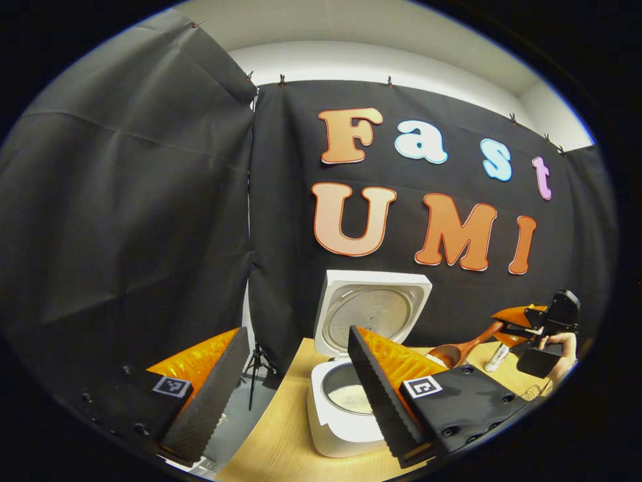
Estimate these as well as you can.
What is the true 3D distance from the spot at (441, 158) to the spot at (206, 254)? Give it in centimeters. Estimated: 101.2 centimeters.
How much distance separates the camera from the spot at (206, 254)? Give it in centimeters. Maybe 64.5 centimeters.
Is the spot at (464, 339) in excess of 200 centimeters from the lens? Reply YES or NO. NO
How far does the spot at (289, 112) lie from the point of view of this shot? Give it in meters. Somewhere near 0.847 meters.
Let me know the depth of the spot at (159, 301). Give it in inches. 16.8 inches or so.
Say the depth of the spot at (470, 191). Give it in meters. 0.728 meters, roughly.
